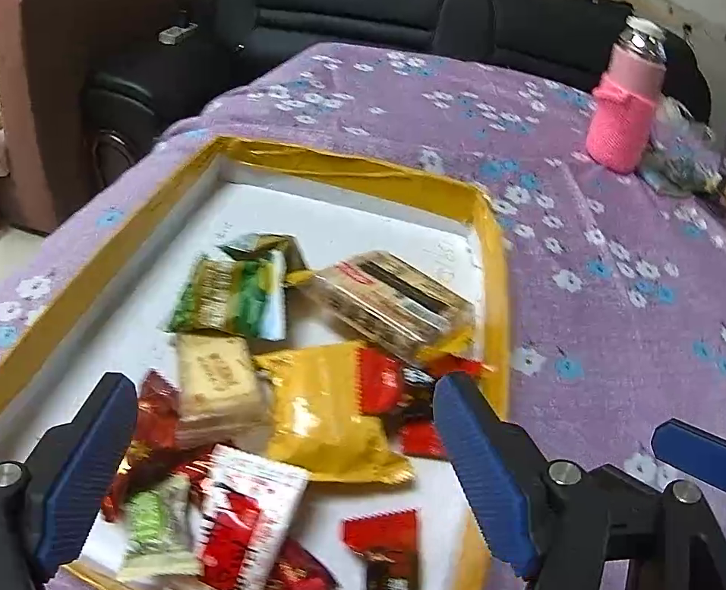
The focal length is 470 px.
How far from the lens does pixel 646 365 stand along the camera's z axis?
0.961 ft

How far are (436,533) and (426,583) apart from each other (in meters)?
0.025

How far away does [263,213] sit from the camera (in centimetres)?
34.7

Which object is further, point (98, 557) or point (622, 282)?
point (622, 282)

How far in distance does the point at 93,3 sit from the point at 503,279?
1375 millimetres

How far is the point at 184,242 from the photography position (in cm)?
31.0

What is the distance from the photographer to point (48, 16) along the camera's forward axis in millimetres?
859

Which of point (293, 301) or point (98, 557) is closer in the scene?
point (98, 557)

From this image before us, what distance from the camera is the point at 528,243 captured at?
37.0 cm

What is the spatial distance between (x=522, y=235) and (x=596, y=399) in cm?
16.0

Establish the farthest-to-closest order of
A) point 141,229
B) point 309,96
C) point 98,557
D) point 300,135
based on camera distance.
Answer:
point 309,96 > point 300,135 > point 141,229 > point 98,557

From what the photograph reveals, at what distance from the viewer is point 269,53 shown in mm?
1377

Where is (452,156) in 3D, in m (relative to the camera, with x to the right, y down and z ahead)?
(0.084, -0.124, 0.412)

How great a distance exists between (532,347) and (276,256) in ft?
0.571

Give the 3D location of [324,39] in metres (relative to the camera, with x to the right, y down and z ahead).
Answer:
(-0.103, -0.837, 1.378)

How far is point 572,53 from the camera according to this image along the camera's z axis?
1292mm

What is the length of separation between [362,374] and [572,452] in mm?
136

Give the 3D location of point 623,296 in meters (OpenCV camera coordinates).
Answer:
(0.213, 0.005, 0.340)

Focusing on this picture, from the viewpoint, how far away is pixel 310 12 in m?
1.367

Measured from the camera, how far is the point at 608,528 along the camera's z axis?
0.066m

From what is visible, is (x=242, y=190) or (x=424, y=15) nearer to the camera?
(x=242, y=190)

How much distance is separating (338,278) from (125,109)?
3.910ft

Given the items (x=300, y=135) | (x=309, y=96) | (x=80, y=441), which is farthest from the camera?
(x=309, y=96)
